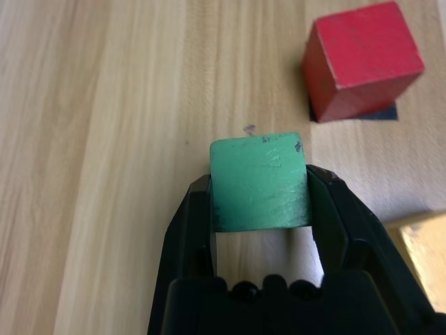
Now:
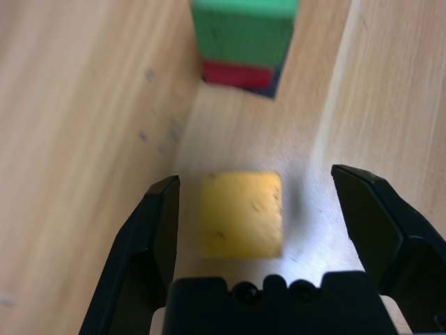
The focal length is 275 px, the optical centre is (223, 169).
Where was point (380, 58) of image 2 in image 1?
out of view
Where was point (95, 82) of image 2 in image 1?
[193, 149]
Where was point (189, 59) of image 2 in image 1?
[289, 101]
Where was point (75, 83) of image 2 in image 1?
[171, 156]
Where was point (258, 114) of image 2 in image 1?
[386, 139]
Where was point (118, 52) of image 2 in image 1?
[209, 112]
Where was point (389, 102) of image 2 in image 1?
out of view
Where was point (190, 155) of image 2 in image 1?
hidden
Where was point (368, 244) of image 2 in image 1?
on the gripper
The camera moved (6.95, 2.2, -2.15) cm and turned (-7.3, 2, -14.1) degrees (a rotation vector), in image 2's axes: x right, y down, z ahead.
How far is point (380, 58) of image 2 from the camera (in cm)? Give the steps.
In image 1: out of view, so can't triangulate
Depth ≈ 18.1 cm
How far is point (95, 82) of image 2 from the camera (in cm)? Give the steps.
In image 1: (193, 149)
Lens distortion: small
Without the rotation = (193, 149) rotated by (7.3, -2, 14.1) degrees = (193, 105)
Shift in x = 193 - 95 = 98 px
Pixels from centre = 193 - 223 = -30 px
Depth = (focal length × move right - pixels from centre × move ahead) / shift = (275 × 6.95 - (-30) × (-2.15)) / 98 = (1911.25 - 64.5) / 98 = 1846.75 / 98 = 18.8 cm
